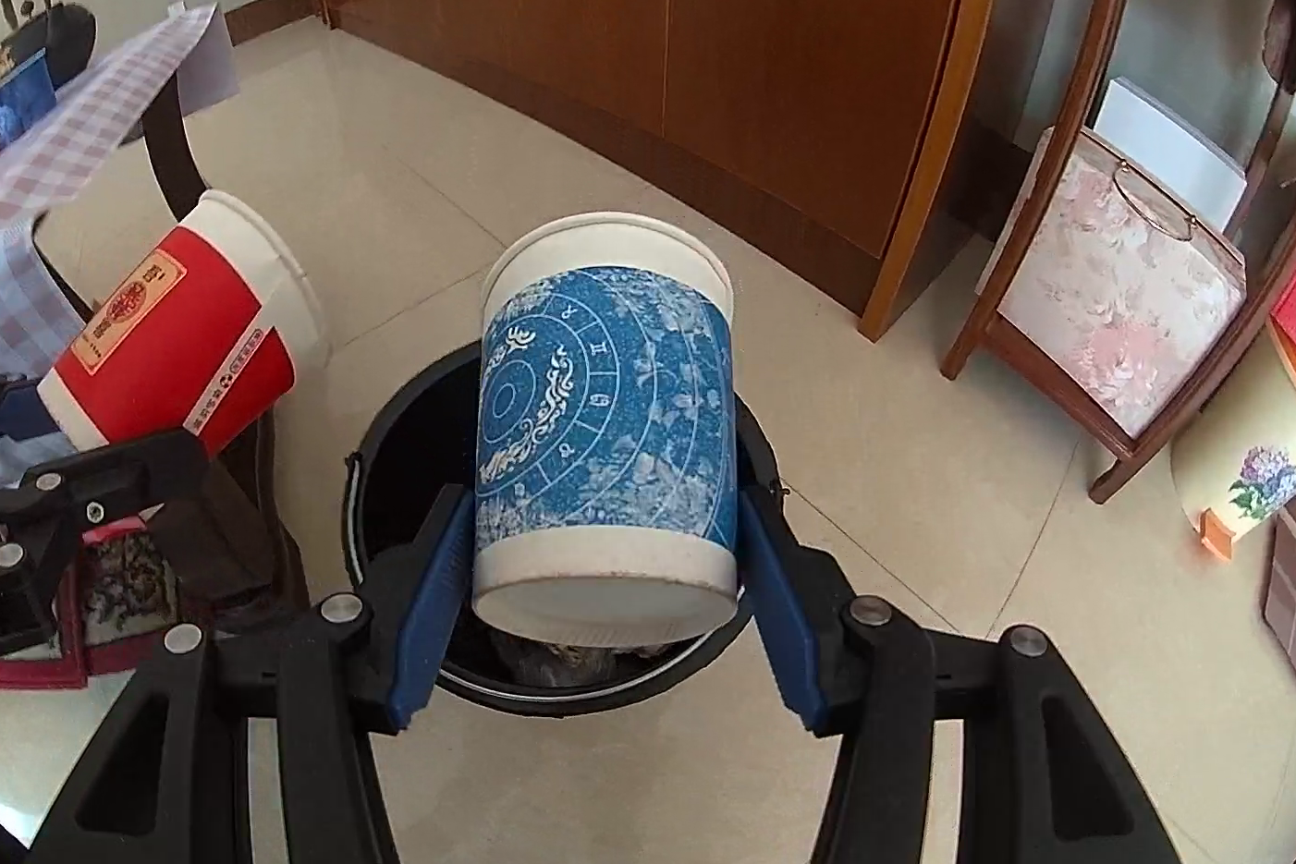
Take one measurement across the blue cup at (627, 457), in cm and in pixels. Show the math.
Actual size ~ 5.2 cm
Opposite edges: (476, 456), (736, 459)
Size in the image = sqrt((736 - 476)**2 + (459 - 456)**2) = 260 px
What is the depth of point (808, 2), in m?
0.51
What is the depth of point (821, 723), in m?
0.06
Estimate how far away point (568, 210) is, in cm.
87.9
